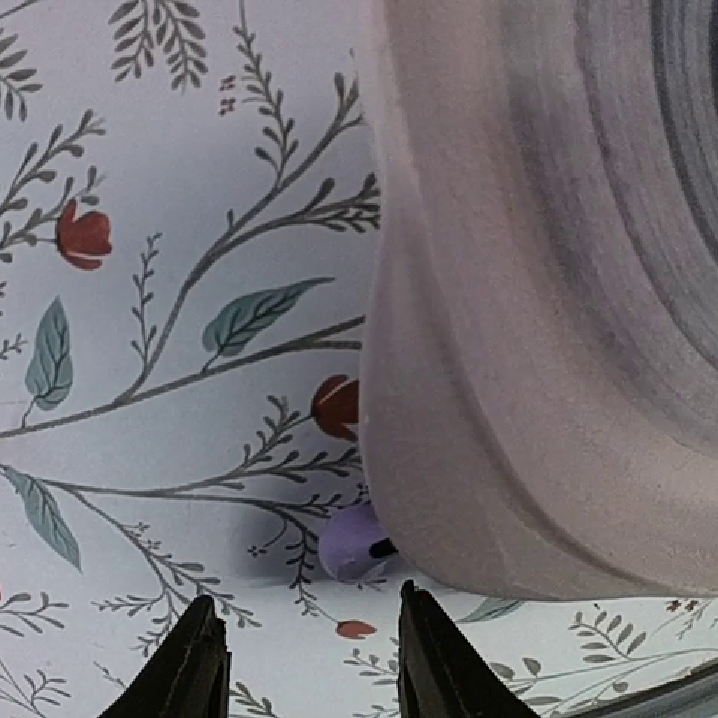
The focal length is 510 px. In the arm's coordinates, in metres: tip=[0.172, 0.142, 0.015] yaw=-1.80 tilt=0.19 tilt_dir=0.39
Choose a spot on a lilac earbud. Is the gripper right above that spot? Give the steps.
Lilac earbud: at (356, 549)
Where the gripper would land: (315, 584)
Gap right in the image ~ 0.008 m
Gap up in the image ~ 0.018 m
Image right, in the arm's axes = (cos(yaw), sin(yaw)) = (cos(-1.80), sin(-1.80)) = (-0.227, -0.974)
Image up, in the arm's axes = (-sin(yaw), cos(yaw)) = (0.974, -0.227)
Move = gap right * image right + gap up * image up = 0.008 * (-0.227, -0.974) + 0.018 * (0.974, -0.227) = (0.016, -0.012) m
Goal = tip + move = (0.172, 0.142) + (0.016, -0.012) = (0.188, 0.130) m
Distance to move = sqrt(0.016**2 + (-0.012)**2) = 0.02000 m
Lined up (within 0.02 m)? 0.02000 >= 0.02, so no
